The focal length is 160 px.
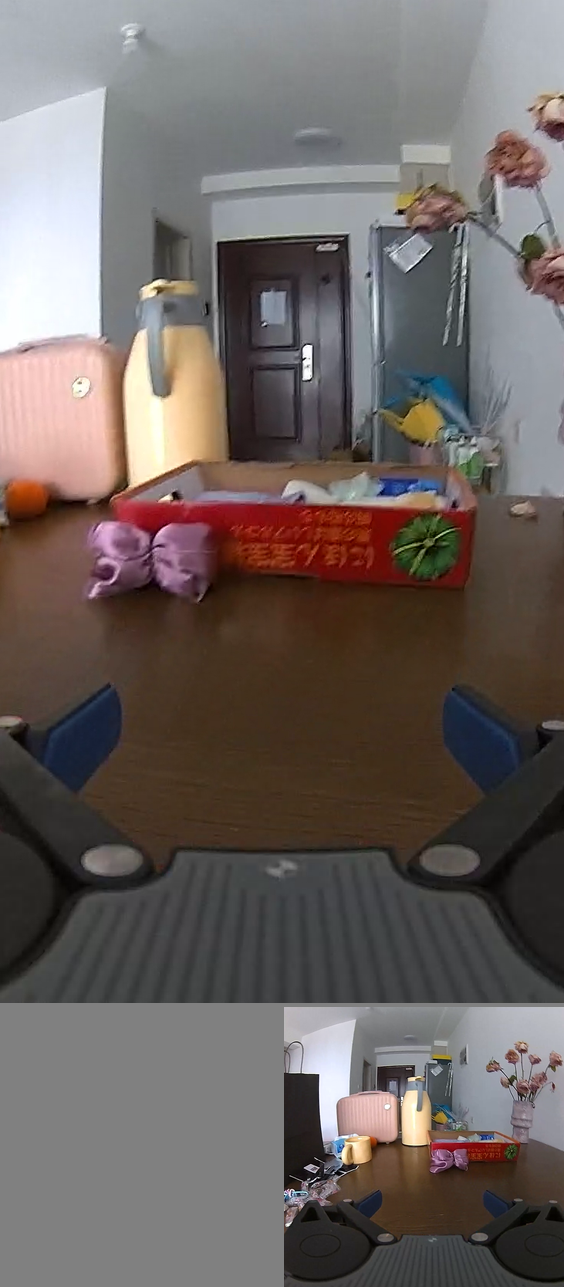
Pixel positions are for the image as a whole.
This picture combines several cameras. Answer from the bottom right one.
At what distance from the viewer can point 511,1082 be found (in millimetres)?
686

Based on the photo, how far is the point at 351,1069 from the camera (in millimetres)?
2573

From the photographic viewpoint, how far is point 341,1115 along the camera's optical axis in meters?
0.68

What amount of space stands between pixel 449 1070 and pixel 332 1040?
249.9 centimetres

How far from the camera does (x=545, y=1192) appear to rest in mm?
302

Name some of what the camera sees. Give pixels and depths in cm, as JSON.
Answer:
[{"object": "red cardboard box", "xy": [485, 1153], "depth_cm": 50.4}, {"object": "purple satin pouch", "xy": [449, 1160], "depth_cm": 43.8}, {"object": "yellow mug", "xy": [358, 1149], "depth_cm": 49.5}, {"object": "dark wooden table", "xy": [412, 1179], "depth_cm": 40.7}]

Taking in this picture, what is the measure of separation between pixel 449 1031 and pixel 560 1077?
3.05m

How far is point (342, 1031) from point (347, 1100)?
2835 millimetres

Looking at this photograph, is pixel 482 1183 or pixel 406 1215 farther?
pixel 482 1183

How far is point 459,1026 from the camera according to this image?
2327mm

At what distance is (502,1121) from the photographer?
137.6 centimetres

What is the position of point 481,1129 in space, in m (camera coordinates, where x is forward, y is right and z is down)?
(1.863, 0.696, -0.219)

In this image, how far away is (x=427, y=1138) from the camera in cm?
65.3

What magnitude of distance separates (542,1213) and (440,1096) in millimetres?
3343

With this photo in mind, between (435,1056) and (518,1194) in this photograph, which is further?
(435,1056)

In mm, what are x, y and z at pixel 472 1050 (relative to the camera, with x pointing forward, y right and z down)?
(1928, 663, -1386)

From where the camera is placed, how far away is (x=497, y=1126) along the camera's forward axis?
148.5 cm
